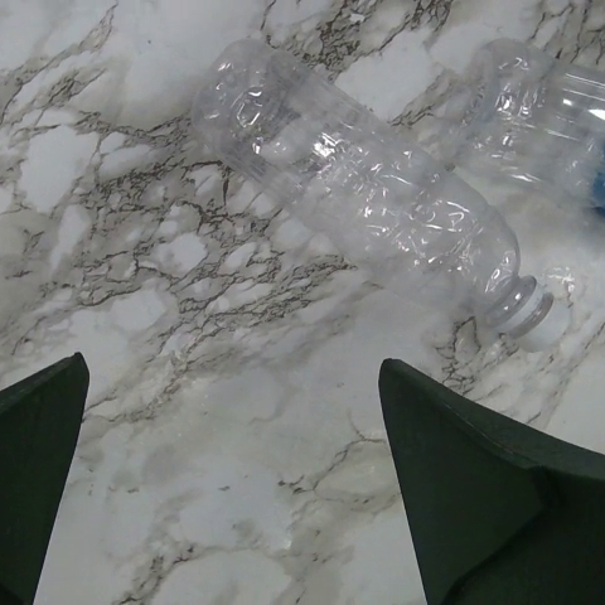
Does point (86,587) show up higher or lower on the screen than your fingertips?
Lower.

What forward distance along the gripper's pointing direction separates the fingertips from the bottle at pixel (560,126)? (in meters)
0.182 metres.

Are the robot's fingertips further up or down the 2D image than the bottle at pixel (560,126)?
Down.

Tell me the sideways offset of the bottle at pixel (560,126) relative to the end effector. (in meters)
Right: 0.184 metres.

